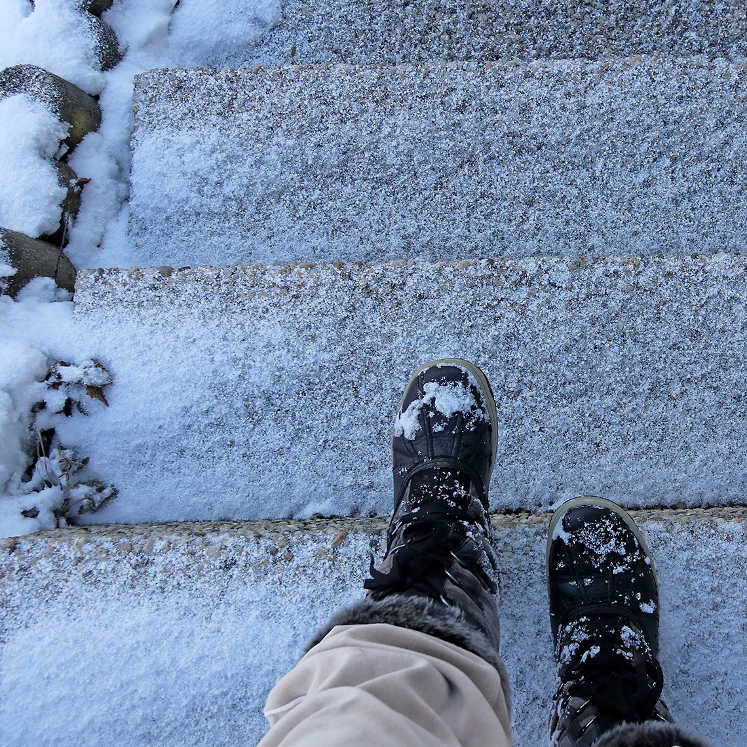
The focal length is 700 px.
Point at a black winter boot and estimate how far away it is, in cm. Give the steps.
Position in the image: (440, 513)
Opposite edges: (431, 634), (449, 358)
Apparent size = sqrt((449 - 431)^2 + (634 - 358)^2) = 277 px
Physical size ≈ 27.0 cm
Distance = focal length * physical size / apparent size = 700 * 27.0 / 277 = 68.2 cm
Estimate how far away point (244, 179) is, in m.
0.854
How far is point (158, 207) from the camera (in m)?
0.872
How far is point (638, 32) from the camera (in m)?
0.944
